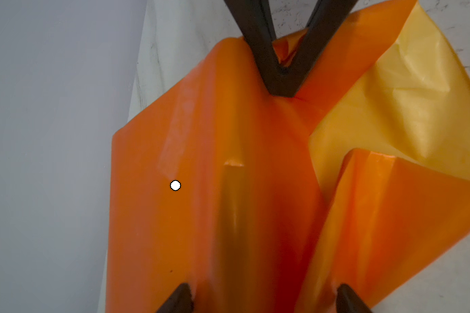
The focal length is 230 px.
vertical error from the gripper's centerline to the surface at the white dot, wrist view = Up 0.029 m.
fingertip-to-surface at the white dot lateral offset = Left 0.046 m.
